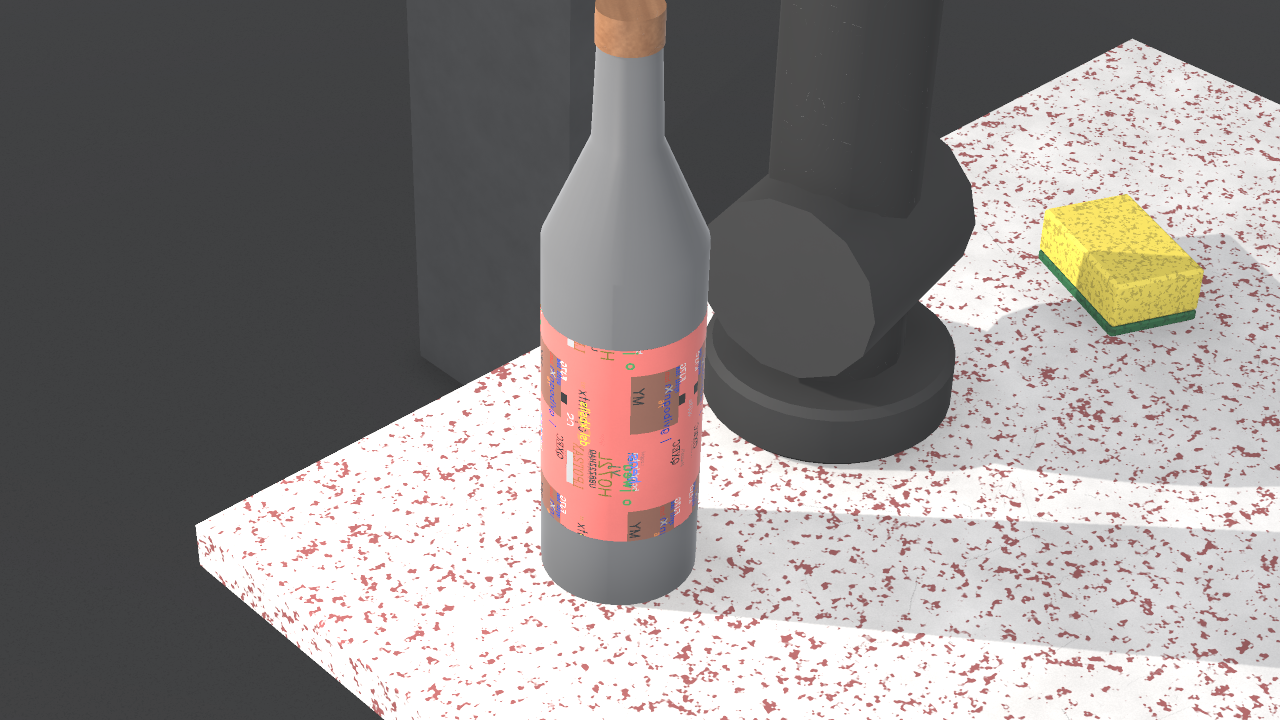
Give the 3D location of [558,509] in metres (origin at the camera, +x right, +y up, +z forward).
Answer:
(-0.038, -0.070, 1.118)

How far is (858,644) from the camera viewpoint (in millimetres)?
1117

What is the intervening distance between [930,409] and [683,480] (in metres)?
0.18

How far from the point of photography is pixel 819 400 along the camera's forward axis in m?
1.21

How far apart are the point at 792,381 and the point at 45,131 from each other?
223.7 cm

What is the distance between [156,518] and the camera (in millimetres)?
2593

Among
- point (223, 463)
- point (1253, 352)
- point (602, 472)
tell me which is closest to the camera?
point (602, 472)

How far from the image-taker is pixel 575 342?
1.05 m

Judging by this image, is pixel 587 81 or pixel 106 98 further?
pixel 106 98

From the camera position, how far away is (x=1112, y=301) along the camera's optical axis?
1313 millimetres

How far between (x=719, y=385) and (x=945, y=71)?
2.29 meters

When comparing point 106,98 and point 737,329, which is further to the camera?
point 106,98

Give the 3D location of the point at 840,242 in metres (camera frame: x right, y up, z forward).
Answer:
(0.097, 0.057, 1.148)

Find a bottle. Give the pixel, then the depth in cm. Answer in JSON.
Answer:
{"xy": [623, 336], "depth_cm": 104.3}

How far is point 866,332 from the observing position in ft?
3.83

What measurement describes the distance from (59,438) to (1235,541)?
5.893 feet

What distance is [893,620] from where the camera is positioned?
3.712 ft

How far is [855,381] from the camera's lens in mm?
1227
